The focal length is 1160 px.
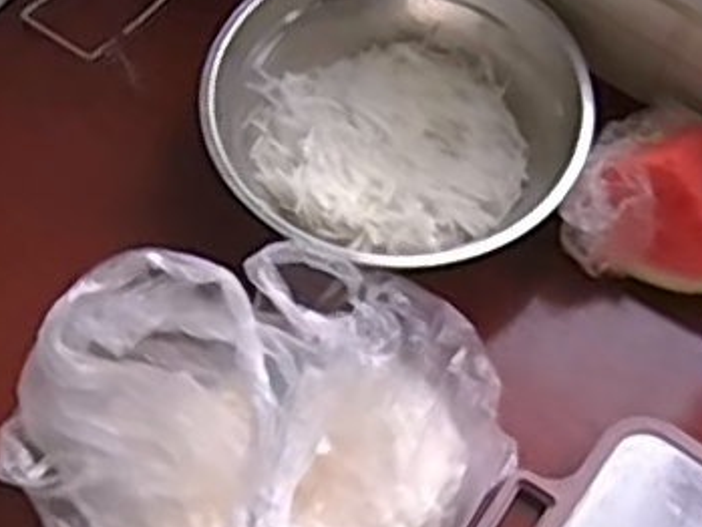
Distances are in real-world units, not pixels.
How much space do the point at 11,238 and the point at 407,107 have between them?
10.35 inches

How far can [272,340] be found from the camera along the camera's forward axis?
590 millimetres

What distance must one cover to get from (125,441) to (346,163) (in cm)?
22.2

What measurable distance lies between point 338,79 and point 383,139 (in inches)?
2.16

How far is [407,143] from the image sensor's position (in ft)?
2.424

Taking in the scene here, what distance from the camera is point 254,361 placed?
0.567 meters

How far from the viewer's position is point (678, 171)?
65.3 centimetres

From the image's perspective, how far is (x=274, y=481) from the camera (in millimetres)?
578

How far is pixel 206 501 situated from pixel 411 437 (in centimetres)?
10.9

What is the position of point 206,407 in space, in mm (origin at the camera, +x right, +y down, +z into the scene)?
(-75, 74, 613)

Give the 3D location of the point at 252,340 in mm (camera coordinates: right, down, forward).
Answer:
(-47, 37, 567)

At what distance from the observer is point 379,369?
1.993 ft

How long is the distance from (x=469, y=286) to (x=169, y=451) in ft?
0.857

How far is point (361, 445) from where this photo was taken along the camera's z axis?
613mm

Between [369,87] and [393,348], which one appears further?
[369,87]

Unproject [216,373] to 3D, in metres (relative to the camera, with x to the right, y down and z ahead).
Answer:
(-0.074, 0.060, 0.649)

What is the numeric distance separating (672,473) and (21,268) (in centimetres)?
40.5

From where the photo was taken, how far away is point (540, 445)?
2.219 feet

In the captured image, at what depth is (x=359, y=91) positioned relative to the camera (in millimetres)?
756

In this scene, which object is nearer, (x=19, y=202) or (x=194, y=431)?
(x=194, y=431)

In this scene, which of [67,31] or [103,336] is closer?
[103,336]
